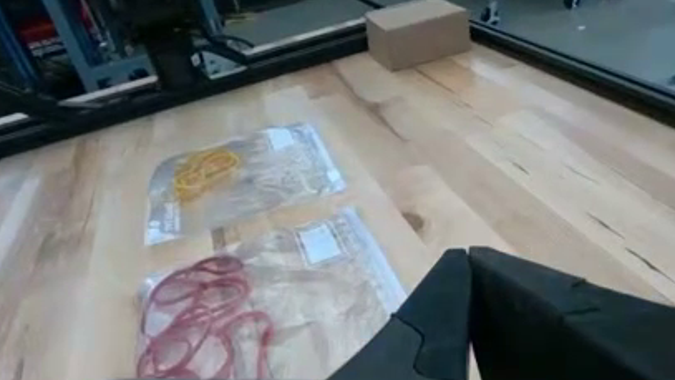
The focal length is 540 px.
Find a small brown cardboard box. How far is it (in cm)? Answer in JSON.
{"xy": [418, 30], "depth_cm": 63.6}
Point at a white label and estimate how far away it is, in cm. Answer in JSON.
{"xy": [319, 241], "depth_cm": 36.8}
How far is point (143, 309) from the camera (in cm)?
33.6
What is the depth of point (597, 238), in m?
0.326
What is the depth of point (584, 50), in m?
2.460
